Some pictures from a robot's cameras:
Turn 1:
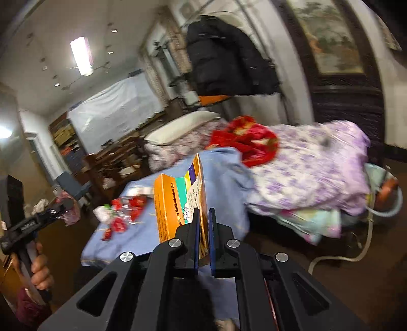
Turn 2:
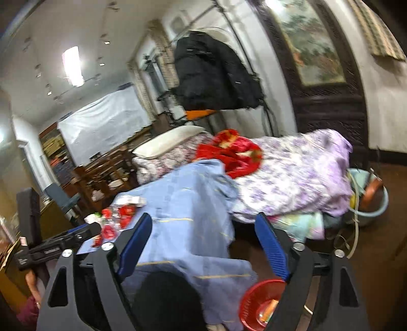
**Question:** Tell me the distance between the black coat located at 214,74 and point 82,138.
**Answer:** 310.1cm

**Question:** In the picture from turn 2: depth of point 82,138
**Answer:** 251.3cm

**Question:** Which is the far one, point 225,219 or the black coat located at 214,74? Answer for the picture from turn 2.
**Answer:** the black coat located at 214,74

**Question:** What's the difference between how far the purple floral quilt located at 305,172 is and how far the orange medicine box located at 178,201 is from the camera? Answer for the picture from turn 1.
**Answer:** 33.5cm

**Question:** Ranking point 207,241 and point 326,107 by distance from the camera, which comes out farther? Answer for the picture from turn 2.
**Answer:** point 326,107

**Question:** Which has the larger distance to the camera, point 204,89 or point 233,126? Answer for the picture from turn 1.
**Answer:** point 233,126

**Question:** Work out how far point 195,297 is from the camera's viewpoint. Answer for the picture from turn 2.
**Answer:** 26.5cm

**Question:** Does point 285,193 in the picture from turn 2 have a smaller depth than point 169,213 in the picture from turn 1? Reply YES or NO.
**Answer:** NO

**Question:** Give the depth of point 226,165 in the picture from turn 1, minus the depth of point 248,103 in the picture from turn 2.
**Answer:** -36.3cm

